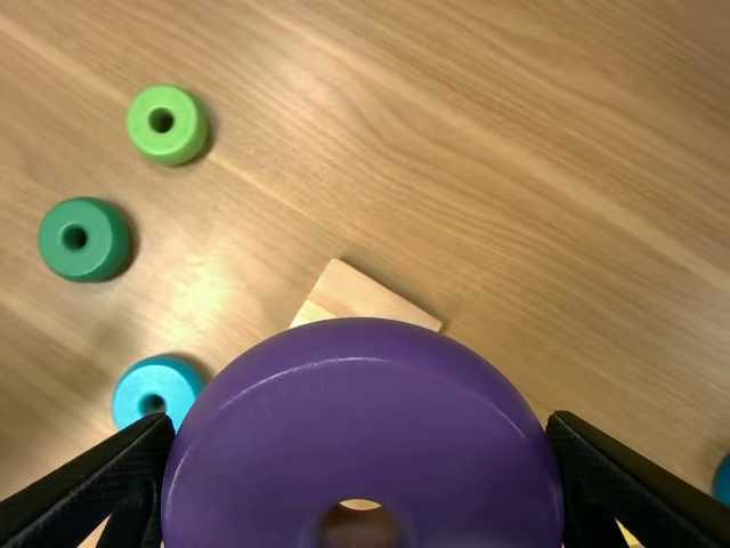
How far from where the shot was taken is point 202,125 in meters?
0.298

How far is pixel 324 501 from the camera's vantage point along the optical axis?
75 mm

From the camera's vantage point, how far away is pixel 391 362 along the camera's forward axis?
0.234ft

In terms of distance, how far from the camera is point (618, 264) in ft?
1.004

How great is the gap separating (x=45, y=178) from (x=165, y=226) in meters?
0.095

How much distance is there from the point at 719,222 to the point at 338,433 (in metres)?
0.351

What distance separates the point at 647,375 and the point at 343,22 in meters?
0.326

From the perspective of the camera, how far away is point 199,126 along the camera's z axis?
295 millimetres

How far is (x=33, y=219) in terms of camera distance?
0.313 meters

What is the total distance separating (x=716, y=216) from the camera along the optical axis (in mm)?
305

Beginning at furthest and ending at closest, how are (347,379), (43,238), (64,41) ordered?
(64,41) > (43,238) > (347,379)

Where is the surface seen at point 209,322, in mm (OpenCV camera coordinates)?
(-104, 33, 310)

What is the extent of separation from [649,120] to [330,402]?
0.340m

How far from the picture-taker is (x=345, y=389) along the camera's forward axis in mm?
72

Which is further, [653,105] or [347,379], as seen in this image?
[653,105]

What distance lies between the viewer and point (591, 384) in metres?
0.305

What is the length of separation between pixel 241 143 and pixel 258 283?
0.100 m

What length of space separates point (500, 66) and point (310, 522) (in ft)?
1.048

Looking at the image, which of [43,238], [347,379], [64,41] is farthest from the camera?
[64,41]

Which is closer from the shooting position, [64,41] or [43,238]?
[43,238]

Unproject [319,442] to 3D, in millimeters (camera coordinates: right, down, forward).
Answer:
(-6, 27, 73)

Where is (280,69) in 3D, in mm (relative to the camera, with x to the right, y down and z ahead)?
(-55, -147, 312)

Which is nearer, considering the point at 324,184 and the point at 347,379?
the point at 347,379
